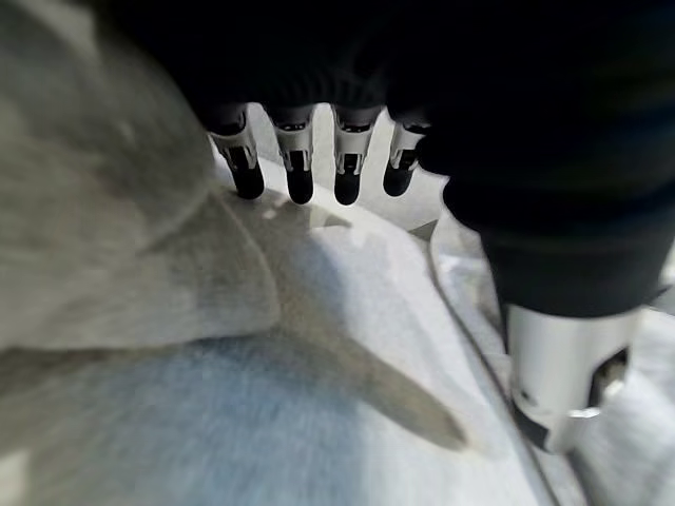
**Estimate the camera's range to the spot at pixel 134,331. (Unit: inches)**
Approximately 2.7 in.

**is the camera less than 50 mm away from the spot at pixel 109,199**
No.

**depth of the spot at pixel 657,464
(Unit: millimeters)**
Approximately 92 mm.

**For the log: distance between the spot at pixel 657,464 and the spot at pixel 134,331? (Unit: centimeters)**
Approximately 14.0 cm.

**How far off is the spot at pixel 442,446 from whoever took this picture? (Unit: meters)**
Approximately 0.088 m.

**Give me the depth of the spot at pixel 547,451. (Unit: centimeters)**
Approximately 8.4 cm.

